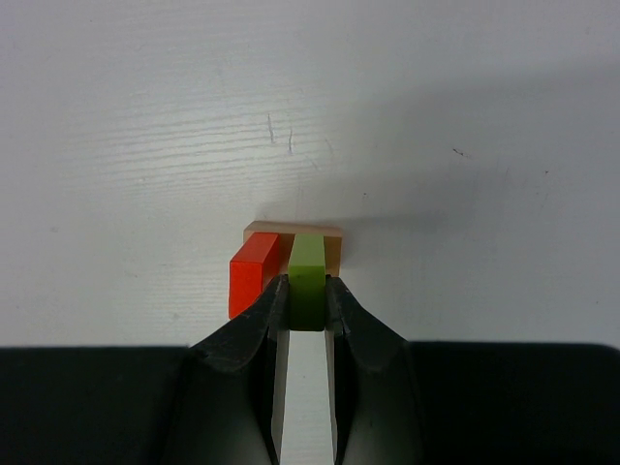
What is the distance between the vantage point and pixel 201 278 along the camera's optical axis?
8.85 inches

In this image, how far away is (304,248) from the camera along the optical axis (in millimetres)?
160

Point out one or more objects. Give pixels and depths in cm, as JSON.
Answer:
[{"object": "red block", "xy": [252, 271], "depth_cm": 14.3}, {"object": "pale yellow-green stick", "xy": [307, 257], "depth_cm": 14.6}]

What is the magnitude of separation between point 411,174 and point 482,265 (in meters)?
0.066

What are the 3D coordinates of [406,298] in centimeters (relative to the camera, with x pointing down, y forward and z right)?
(3.9, 21.9, 5.7)

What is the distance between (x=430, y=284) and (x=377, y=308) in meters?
0.033

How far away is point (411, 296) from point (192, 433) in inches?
7.53

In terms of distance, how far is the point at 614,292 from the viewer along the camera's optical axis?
0.210 meters

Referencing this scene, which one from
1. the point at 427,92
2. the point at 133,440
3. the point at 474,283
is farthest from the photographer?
the point at 474,283

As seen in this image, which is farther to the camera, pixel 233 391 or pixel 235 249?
pixel 235 249

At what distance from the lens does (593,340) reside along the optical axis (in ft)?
0.712

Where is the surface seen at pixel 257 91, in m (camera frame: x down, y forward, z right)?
(-0.073, 0.199, -0.026)

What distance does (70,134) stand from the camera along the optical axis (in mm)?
210

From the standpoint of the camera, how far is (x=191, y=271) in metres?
0.224

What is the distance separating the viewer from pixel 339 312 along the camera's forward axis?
10.2 centimetres

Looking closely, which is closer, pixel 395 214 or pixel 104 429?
pixel 104 429

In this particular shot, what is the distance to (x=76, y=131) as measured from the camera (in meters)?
0.210

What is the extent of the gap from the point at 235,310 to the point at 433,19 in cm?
16.6
